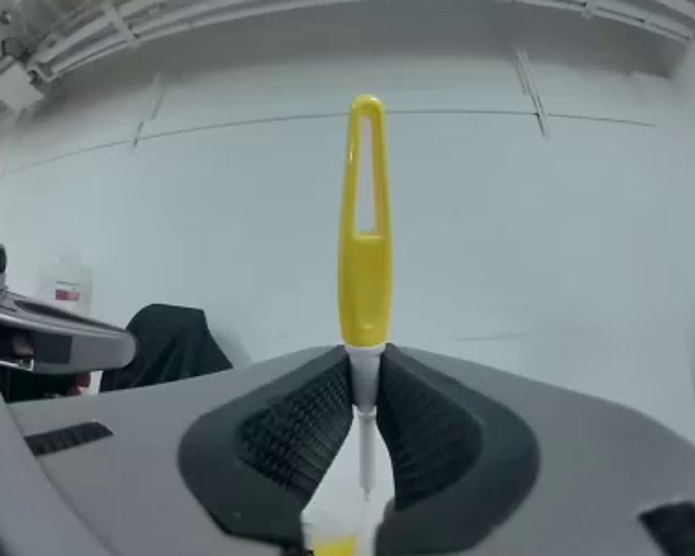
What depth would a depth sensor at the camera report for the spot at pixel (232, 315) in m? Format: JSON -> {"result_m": 1.31}
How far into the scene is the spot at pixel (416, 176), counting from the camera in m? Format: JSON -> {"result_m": 1.22}
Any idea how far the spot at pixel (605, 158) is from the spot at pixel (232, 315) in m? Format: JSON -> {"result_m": 2.04}
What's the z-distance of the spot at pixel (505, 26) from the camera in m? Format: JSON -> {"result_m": 1.20}
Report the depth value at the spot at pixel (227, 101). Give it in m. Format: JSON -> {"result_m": 1.49}
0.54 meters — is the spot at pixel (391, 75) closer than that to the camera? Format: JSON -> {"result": false}
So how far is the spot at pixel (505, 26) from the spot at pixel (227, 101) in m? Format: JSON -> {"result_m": 1.96}
